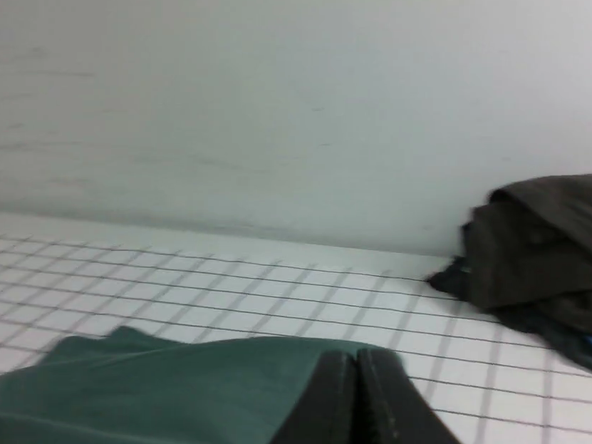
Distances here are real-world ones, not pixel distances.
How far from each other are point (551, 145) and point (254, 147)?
38.5cm

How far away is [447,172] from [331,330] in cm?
27.5

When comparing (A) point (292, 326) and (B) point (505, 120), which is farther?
(B) point (505, 120)

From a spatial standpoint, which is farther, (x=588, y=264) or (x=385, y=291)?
(x=385, y=291)

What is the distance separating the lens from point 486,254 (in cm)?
66.3

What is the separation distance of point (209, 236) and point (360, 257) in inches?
8.83

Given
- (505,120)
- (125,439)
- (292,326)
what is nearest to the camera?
(125,439)

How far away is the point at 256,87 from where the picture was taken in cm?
85.7

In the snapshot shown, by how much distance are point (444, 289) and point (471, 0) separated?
0.324 m

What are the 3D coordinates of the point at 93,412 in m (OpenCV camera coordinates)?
(-0.146, 0.138, 0.478)

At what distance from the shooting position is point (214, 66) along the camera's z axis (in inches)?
34.18

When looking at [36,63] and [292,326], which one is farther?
[36,63]

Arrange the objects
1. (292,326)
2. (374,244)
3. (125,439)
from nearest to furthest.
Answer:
(125,439) → (292,326) → (374,244)

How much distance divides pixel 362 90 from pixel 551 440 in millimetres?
474

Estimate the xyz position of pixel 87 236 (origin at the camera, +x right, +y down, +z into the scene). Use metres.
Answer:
(-0.293, 0.021, 0.936)

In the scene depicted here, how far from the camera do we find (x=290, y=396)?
467 mm

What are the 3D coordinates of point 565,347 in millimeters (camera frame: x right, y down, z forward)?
(252, 117, 591)

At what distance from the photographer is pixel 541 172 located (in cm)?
75.9

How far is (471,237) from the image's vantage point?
67.5 centimetres

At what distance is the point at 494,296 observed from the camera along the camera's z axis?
0.662 m

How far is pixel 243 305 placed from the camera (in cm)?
71.4

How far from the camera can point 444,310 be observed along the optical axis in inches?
26.77

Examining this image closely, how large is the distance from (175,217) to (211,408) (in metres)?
0.560
